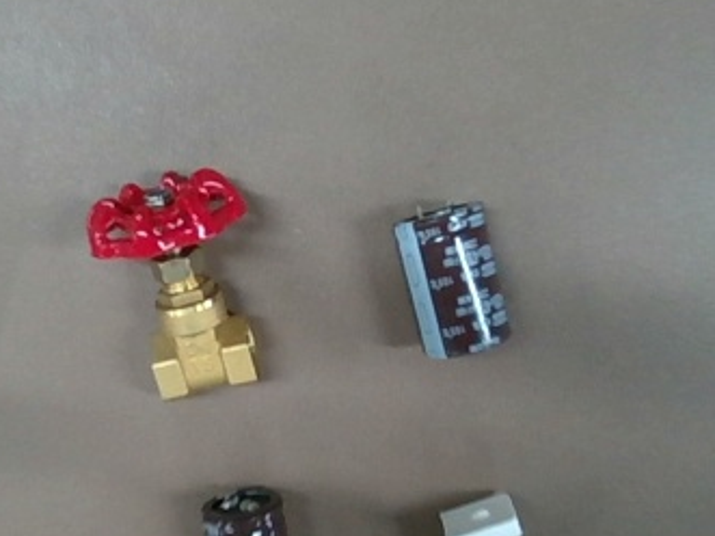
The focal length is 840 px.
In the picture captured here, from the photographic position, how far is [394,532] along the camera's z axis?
1.016 ft

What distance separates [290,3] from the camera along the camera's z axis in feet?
0.949

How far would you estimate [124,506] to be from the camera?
0.991 ft

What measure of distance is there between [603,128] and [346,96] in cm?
8.7

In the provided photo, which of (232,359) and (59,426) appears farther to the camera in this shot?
(59,426)

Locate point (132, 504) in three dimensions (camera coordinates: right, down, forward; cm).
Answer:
(-8.5, 8.9, 30.2)

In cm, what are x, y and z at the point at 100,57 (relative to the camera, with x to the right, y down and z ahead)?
(-8.8, -7.2, 28.6)

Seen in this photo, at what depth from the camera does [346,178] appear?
0.296m

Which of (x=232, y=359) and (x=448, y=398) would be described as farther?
(x=448, y=398)

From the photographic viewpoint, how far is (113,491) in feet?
0.988

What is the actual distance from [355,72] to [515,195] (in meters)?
0.069

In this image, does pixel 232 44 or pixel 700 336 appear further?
pixel 700 336

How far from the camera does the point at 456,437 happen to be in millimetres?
308

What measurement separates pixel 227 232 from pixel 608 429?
0.506 feet

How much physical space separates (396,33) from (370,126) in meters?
0.031

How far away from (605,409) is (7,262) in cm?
22.2

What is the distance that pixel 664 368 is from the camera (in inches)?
12.21

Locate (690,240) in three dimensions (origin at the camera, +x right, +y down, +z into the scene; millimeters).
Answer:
(114, -8, 306)

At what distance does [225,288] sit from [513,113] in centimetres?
11.5

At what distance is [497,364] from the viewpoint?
30.6cm

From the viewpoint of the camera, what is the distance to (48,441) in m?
0.298
